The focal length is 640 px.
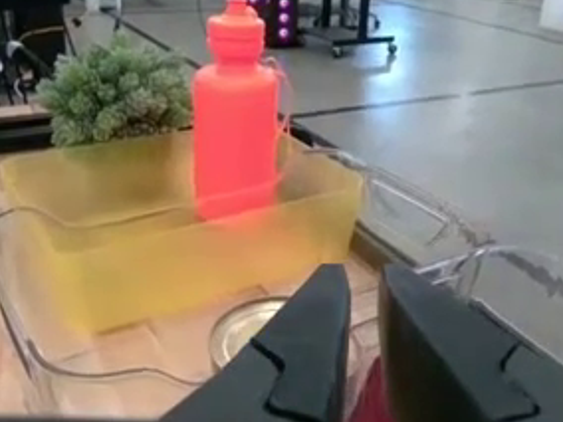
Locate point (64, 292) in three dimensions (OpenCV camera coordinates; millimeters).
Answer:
(-141, 52, 427)

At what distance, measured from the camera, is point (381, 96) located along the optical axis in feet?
13.36

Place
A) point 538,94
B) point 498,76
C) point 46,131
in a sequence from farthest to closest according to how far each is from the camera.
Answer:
point 498,76 → point 538,94 → point 46,131

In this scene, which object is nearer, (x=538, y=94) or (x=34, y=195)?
(x=34, y=195)

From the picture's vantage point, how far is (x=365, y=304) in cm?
48.0

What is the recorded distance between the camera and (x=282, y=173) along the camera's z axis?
1.931 ft

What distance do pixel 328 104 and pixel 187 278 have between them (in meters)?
3.55

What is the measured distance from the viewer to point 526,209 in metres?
2.68

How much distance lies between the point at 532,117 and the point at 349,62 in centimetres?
155.0

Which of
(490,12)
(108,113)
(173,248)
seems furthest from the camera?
(490,12)

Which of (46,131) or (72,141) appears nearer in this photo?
(72,141)

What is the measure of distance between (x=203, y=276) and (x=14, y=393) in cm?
14.1

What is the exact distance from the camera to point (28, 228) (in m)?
0.46

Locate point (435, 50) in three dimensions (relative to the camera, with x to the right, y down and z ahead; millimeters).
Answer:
(1281, -1339, 5271)

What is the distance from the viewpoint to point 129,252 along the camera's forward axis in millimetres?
426

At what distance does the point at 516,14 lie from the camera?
6715 millimetres

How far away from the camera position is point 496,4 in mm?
6919

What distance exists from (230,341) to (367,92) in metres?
3.93

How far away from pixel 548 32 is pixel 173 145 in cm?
636.0

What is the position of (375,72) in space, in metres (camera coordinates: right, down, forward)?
(0.677, -0.998, 4.568)

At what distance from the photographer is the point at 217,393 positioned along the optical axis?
64 mm

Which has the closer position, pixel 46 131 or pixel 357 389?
pixel 357 389

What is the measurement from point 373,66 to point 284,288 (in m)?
4.44
